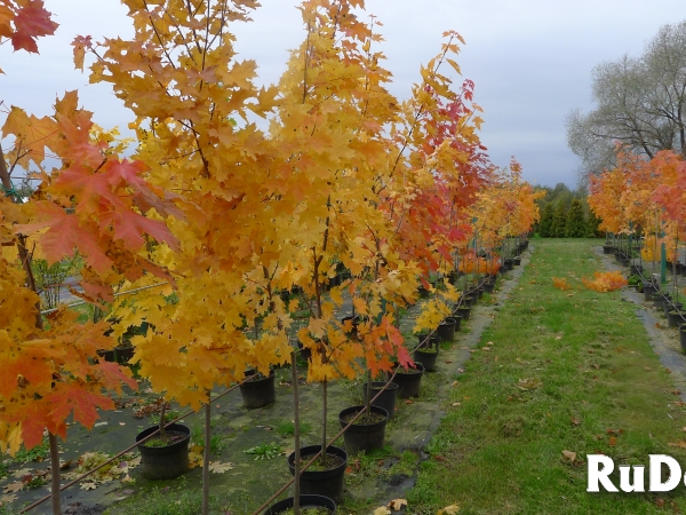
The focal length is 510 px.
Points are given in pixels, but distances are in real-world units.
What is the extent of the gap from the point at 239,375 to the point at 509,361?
18.9 feet

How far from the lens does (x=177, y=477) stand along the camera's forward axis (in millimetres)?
4424

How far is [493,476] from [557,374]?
9.68ft

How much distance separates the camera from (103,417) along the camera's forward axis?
5.94m

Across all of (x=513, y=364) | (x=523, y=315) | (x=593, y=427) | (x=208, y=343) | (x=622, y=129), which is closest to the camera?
(x=208, y=343)

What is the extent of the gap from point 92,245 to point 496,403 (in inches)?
207

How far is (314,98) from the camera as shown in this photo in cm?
324

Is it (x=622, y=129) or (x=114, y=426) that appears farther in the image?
(x=622, y=129)

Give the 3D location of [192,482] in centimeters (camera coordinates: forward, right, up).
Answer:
(436, -125, -188)

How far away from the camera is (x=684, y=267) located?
601 inches

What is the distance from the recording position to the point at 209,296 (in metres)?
2.57

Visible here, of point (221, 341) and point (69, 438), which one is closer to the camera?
point (221, 341)

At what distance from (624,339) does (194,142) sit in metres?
8.46

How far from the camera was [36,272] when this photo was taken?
7.15 metres

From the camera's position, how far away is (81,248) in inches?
63.0

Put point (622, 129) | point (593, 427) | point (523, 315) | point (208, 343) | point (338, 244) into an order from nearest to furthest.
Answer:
point (208, 343)
point (338, 244)
point (593, 427)
point (523, 315)
point (622, 129)

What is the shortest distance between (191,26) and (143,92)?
1.51 feet

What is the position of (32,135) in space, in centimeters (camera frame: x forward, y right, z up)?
(199, -117, 46)

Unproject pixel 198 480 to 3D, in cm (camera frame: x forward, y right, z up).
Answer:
(440, -122, -188)

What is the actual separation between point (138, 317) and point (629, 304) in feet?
37.3

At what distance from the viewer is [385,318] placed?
17.0 feet

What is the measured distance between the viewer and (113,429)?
18.3 ft

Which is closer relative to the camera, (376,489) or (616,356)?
(376,489)
